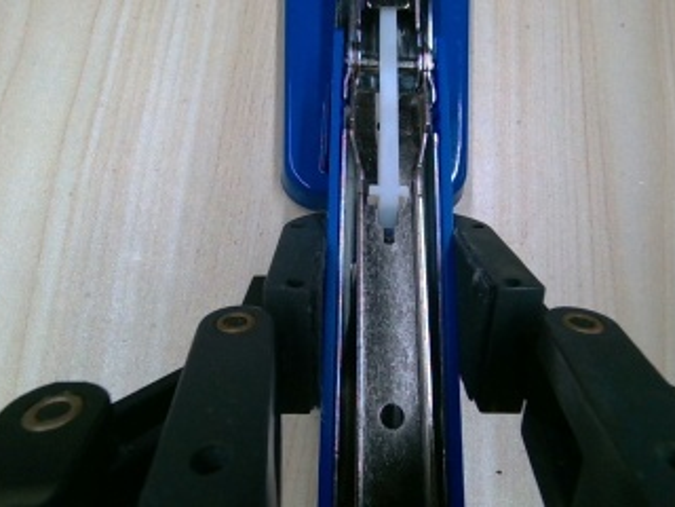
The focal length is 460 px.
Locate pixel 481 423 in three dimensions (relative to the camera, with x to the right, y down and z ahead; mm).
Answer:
(35, 41, 110)

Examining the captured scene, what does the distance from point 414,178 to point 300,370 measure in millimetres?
40

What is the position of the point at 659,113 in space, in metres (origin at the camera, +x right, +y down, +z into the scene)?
(0.099, -0.043, 0.137)

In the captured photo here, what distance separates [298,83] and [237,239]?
0.046 metres

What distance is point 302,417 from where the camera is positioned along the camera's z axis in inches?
4.19

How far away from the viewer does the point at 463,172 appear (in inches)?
4.80

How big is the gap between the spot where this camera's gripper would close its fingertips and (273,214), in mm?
37

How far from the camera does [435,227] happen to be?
0.081 metres

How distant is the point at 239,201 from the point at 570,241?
0.301 ft

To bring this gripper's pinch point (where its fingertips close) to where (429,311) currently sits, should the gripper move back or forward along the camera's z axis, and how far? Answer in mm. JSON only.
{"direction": "back", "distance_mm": 35}

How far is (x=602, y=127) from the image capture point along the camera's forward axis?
0.134 meters

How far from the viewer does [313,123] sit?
0.121 metres

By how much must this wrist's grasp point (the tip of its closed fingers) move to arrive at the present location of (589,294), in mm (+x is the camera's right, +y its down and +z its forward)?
(54, 5, 8)

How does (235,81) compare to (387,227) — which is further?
(235,81)

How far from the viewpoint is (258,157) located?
0.128m

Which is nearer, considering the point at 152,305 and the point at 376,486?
the point at 376,486

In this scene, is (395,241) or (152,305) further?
(152,305)

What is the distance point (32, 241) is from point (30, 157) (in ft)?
0.080

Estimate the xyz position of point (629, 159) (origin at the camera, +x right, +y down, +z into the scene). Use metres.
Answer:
(0.087, -0.028, 0.132)

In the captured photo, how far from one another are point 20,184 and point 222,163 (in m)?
0.054

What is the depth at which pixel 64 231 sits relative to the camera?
0.120 m

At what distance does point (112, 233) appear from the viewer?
4.75 inches

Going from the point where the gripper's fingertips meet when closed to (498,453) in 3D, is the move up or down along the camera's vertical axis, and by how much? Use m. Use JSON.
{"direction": "down", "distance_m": 0.042}

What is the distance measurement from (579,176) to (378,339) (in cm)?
9.1

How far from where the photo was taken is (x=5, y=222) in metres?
0.120
